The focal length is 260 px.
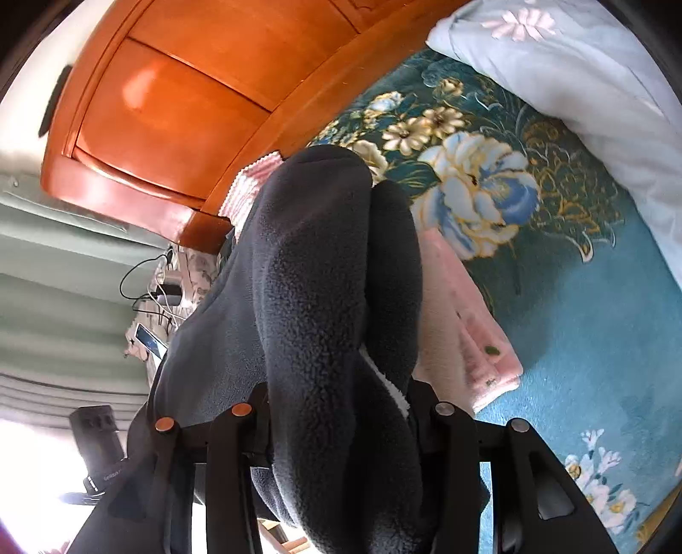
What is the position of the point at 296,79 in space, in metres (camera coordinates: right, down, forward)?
(-0.085, -0.422, 0.397)

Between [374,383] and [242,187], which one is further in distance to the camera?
[242,187]

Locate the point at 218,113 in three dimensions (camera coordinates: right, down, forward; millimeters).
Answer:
(-231, -335, 378)

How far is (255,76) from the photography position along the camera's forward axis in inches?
13.98

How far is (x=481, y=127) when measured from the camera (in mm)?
301

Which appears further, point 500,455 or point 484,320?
point 484,320

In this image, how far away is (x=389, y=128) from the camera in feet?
1.31

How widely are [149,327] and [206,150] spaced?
0.70 m

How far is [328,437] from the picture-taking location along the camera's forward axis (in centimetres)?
6.5

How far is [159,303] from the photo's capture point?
1.666 ft

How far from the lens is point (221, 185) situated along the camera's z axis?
520mm

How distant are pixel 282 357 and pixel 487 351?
23.5cm

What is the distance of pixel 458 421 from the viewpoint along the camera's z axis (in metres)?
0.07

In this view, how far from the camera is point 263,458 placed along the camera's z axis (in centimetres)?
6.6

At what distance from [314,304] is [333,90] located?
0.56m

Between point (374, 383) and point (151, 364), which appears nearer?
point (374, 383)

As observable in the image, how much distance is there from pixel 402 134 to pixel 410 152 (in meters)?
0.05
